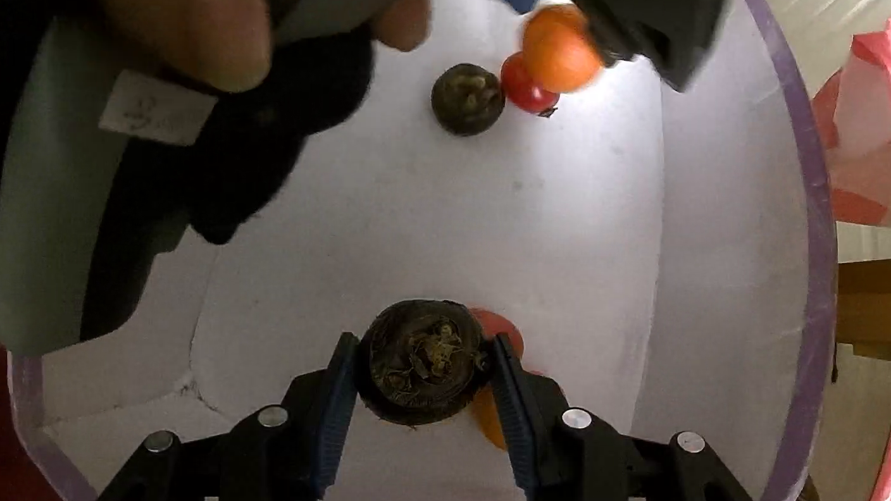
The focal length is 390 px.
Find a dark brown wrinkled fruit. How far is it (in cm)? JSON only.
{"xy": [419, 369], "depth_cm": 10.8}
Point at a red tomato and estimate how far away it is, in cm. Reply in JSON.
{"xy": [521, 90], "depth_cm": 19.1}
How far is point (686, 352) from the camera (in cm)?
15.4
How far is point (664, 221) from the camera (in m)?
0.198
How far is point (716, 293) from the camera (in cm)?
14.4
